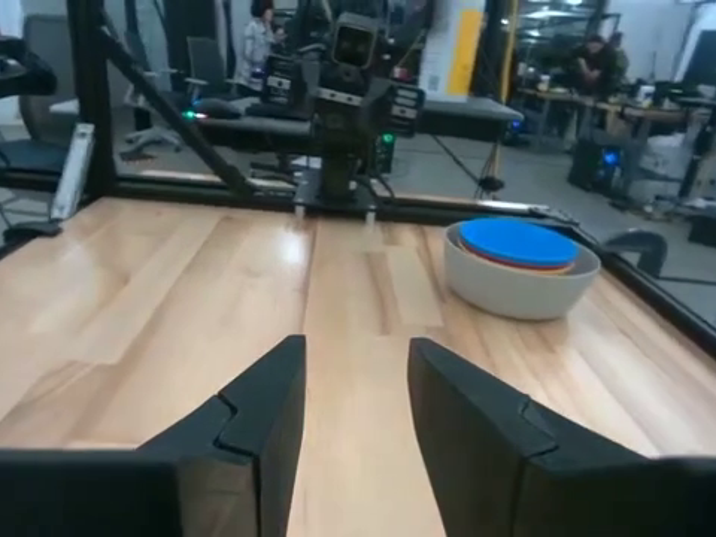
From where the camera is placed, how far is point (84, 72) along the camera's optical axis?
2.127 feet

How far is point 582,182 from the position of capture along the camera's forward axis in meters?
5.02

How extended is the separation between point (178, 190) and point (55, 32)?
197.6cm

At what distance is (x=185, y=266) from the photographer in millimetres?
531

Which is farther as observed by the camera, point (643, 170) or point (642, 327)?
point (643, 170)

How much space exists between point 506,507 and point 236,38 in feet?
15.99

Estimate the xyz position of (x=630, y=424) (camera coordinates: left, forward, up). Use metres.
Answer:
(-0.203, 0.377, -0.117)

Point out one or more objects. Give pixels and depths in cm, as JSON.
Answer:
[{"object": "grey bowl", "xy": [522, 287], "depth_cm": 48.0}]

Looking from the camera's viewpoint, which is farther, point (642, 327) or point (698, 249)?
point (698, 249)

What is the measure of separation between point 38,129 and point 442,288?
2.39m

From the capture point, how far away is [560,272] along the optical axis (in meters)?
0.49

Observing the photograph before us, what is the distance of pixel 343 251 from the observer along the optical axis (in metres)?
0.62

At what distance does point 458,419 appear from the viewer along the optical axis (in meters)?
0.08

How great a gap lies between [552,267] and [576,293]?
3.6 cm

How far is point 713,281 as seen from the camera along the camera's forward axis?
312.8 centimetres

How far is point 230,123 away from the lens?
107.8 centimetres

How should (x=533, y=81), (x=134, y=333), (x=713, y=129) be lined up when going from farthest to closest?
(x=533, y=81) → (x=713, y=129) → (x=134, y=333)

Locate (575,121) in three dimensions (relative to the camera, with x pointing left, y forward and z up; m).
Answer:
(-2.219, 5.164, 1.510)
